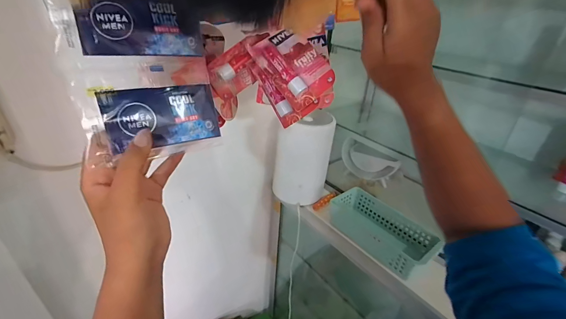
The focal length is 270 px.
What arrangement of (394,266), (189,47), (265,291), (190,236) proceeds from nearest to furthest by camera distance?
(189,47) < (394,266) < (190,236) < (265,291)

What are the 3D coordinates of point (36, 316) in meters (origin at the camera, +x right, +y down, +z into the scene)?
(-0.487, 0.311, 0.544)

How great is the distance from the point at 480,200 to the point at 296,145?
1.695 feet

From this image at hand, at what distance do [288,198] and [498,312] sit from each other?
26.52 inches

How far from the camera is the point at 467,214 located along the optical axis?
0.353 m

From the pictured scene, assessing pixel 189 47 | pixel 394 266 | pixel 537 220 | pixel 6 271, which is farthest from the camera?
pixel 394 266

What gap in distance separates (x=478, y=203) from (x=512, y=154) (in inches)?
21.57

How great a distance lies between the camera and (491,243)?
0.325 metres

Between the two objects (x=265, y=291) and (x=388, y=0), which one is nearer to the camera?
(x=388, y=0)

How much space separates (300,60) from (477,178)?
26.3cm

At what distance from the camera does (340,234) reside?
2.636ft

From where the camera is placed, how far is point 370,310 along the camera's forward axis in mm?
1326

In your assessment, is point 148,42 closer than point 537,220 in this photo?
Yes

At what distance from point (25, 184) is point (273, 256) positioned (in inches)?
33.11

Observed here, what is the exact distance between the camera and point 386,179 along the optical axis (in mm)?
1018

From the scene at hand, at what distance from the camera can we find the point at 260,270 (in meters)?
1.216

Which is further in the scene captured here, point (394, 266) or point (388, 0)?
point (394, 266)

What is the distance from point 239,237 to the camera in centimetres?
110.3

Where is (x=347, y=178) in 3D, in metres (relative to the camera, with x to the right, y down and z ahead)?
(0.248, 0.071, 1.055)

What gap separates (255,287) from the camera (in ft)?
4.127

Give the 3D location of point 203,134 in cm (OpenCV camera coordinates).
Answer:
(-8.7, -2.7, 30.3)

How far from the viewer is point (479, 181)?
0.333 meters

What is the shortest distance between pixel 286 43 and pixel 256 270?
107.6cm
